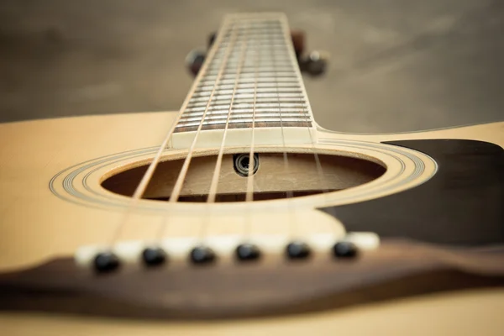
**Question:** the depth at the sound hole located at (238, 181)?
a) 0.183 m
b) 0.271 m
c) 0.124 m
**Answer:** b

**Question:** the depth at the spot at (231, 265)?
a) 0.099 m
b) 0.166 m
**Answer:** b

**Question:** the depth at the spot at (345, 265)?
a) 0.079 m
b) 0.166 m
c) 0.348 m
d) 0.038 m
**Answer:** b

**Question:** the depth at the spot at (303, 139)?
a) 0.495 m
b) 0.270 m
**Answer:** b

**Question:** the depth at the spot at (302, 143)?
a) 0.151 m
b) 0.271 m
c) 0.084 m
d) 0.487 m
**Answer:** b

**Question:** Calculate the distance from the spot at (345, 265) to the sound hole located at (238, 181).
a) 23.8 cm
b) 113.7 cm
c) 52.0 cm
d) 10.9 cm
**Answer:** d

